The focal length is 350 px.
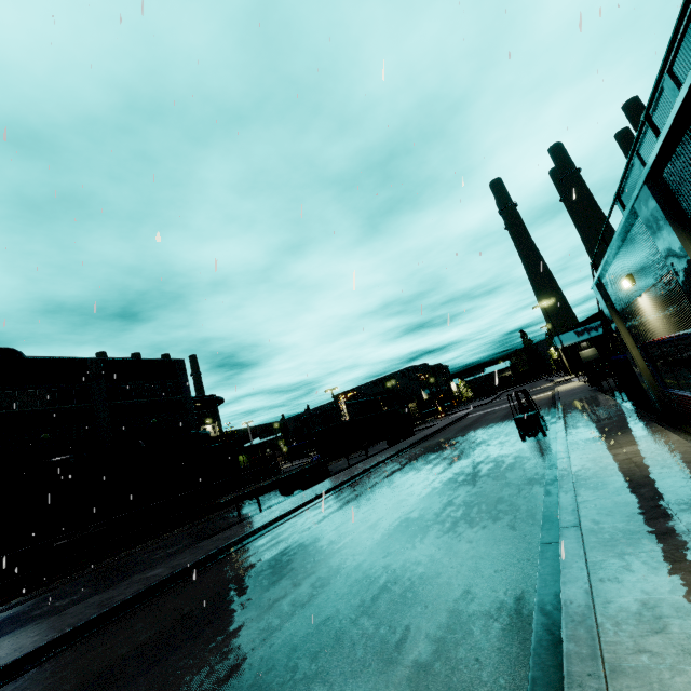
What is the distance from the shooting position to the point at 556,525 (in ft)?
21.4

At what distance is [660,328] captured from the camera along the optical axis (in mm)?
8617

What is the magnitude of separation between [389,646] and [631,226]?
8.97 m

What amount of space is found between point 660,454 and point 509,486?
3.63 meters

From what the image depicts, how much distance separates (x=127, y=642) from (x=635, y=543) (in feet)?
32.5

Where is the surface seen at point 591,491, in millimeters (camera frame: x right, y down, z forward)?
(5010, 2984, 7047)

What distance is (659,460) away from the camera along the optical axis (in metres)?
7.58

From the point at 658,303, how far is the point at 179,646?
40.9ft

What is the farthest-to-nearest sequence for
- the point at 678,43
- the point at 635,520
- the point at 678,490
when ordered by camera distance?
the point at 678,43 > the point at 678,490 > the point at 635,520

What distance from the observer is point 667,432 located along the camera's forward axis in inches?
372

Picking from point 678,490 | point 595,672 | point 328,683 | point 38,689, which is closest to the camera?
point 595,672

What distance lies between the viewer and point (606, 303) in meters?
12.1

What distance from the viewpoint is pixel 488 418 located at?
33750 mm

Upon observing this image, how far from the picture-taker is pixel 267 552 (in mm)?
11219

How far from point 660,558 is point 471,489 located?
6.96 metres

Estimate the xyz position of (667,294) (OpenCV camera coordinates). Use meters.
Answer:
(6.75, -1.07, 7.23)

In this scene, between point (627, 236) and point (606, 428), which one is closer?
point (627, 236)

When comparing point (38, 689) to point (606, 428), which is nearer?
point (38, 689)

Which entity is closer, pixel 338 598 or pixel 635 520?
pixel 635 520

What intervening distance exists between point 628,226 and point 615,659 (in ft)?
25.1

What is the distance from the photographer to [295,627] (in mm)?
5945

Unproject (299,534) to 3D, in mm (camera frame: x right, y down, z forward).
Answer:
(-1608, 6641, 12109)

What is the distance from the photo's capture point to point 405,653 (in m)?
4.44
